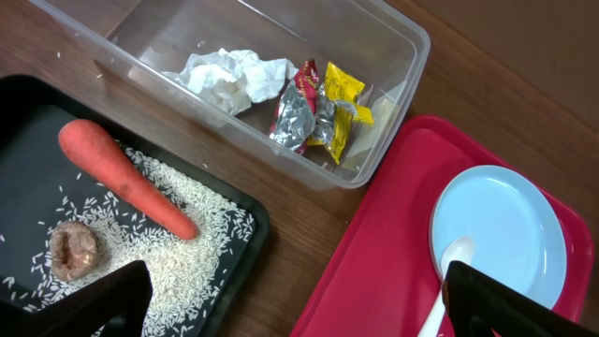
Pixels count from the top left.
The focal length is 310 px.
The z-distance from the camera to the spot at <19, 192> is 28 cm.
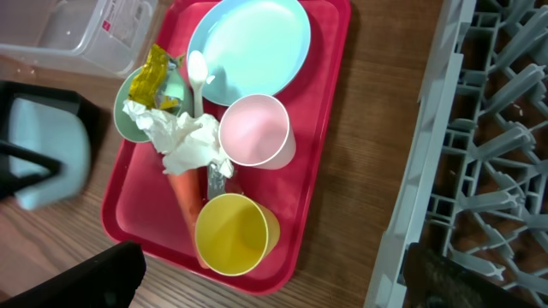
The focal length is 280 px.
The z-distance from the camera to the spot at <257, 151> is 34 cm.
